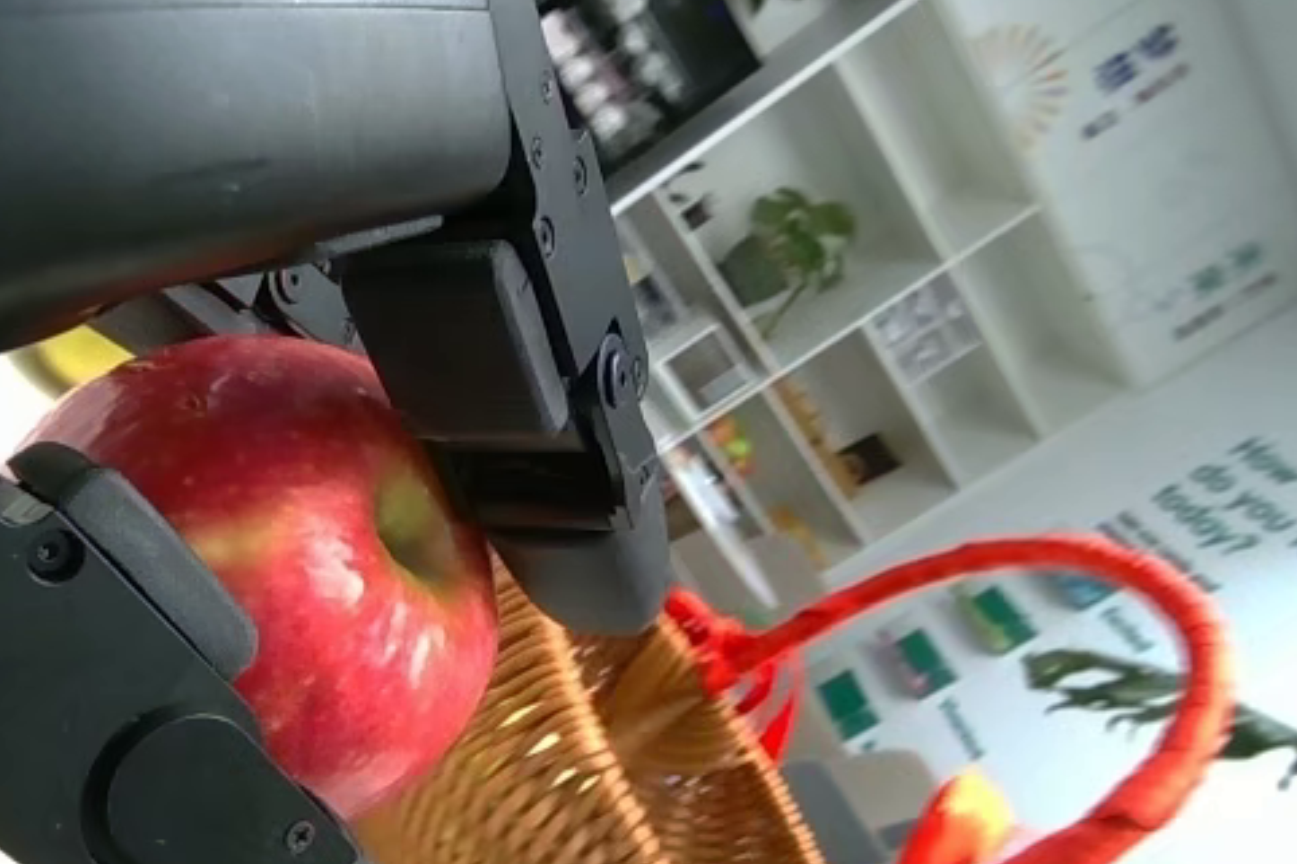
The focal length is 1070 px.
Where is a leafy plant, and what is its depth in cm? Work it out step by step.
Pixel: (800, 238)
Edges: (736, 289), (843, 204)
Size in the image = √((843 − 736)² + (289 − 204)²) = 137 px
Physical size ≈ 48.0 cm
Depth = focal length × physical size / size in the image = 1070 × 48.0 / 137 = 374.9 cm
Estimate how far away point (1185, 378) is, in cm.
362.7
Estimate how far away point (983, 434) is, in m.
4.01
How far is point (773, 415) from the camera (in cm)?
389.1
